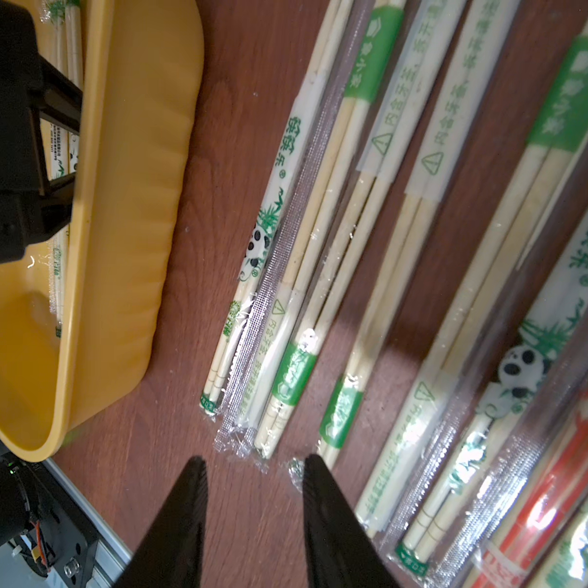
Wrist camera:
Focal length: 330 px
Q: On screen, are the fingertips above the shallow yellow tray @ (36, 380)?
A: No.
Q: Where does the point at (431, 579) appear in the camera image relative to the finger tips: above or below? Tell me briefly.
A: In the camera image, the point at (431, 579) is below the finger tips.
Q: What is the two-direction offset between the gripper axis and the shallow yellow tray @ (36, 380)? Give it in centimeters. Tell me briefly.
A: Go 15.2 centimeters to the left and 5.9 centimeters down.
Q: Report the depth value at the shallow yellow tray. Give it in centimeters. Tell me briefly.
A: It's 21.9 centimeters away.
